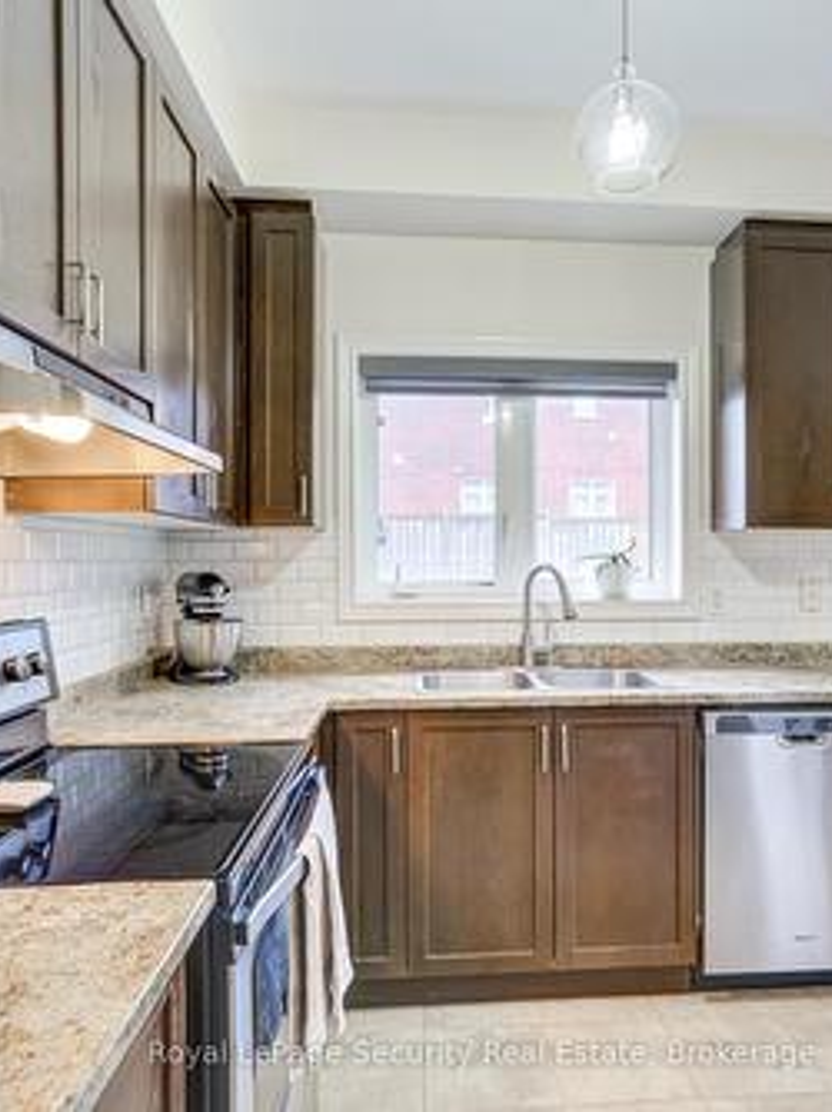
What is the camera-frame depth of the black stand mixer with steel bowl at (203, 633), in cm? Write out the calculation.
Opposite edges: (210, 570), (205, 682)
Real span across the view ≈ 34.7 cm
Apparent span = √((210 - 205)² + (682 - 570)²) = 112 px
Focal length ≈ 880 px
Depth = focal length · real span / apparent span = 880 · 34.7 / 112 = 272.6 cm
